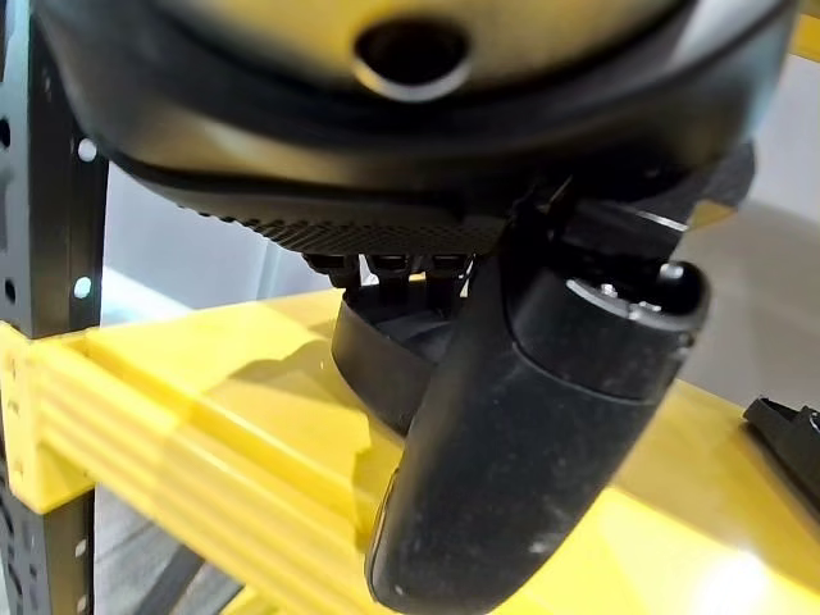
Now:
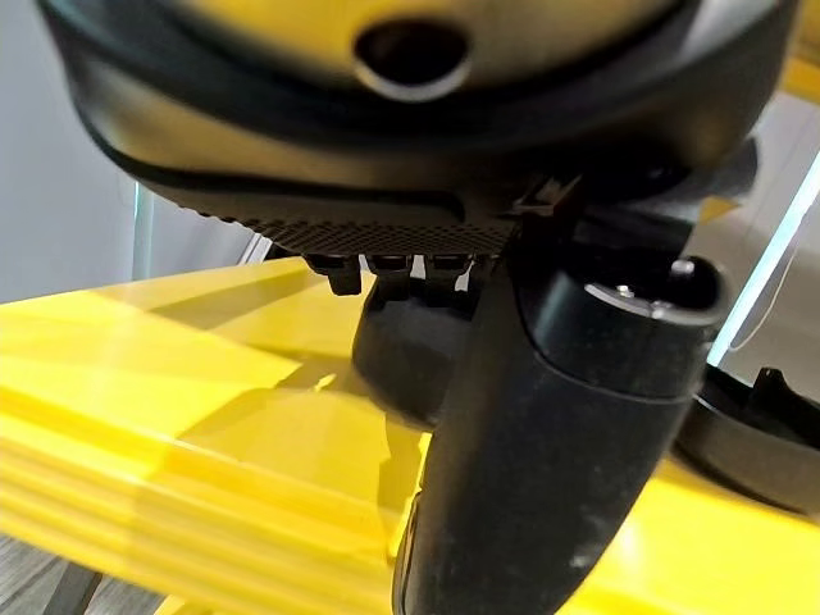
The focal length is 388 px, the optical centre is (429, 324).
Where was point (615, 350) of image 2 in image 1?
on the gripper
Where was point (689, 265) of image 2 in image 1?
on the gripper
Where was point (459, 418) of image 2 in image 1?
on the gripper
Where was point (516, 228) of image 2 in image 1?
on the gripper
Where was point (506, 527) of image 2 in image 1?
on the gripper
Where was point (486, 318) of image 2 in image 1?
on the gripper
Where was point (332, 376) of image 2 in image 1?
hidden
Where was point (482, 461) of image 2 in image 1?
on the gripper
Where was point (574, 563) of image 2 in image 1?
on the gripper
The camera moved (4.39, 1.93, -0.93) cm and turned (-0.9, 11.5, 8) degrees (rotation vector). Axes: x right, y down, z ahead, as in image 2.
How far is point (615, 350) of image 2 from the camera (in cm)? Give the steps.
Match in image 1: it moves with the camera, so can't triangulate
Depth: about 5.2 cm
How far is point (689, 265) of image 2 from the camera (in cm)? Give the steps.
Match in image 1: it moves with the camera, so can't triangulate
Depth: about 5.3 cm
